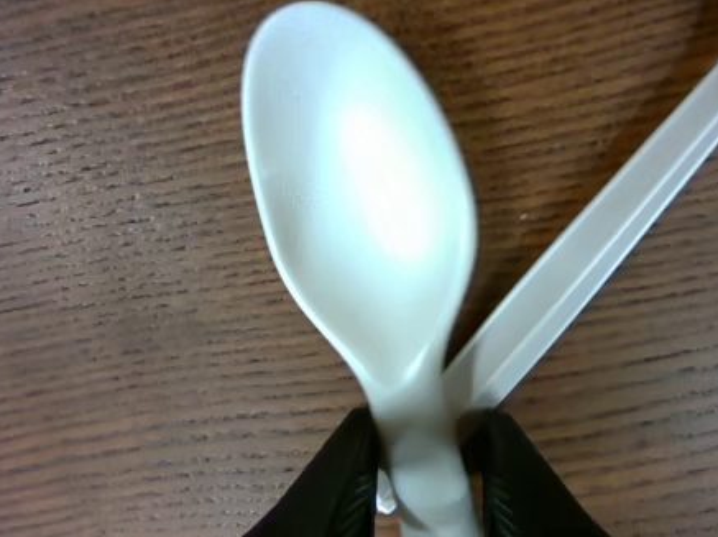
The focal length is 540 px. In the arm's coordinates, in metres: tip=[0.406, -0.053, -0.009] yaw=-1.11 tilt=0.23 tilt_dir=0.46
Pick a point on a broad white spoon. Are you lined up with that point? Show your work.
Broad white spoon: at (355, 161)
Where the gripper would land: (427, 435)
Error right in the image ≈ -0.011 m
Error up in the image ≈ 0.048 m
Image right, in the arm's axes = (cos(yaw), sin(yaw)) = (cos(-1.11), sin(-1.11)) = (0.445, -0.896)
Image up, in the arm's axes = (-sin(yaw), cos(yaw)) = (0.896, 0.445)
Move = error right * image right + error up * image up = -0.011 * (0.445, -0.896) + 0.048 * (0.896, 0.445) = (0.038, 0.031) m
Goal = tip + move = (0.406, -0.053) + (0.038, 0.031) = (0.444, -0.022) m
Distance to move = sqrt(0.038^2 + 0.031^2) = 0.049 m
Lined up (within 0.02 m)? 0.049 >= 0.02, so no
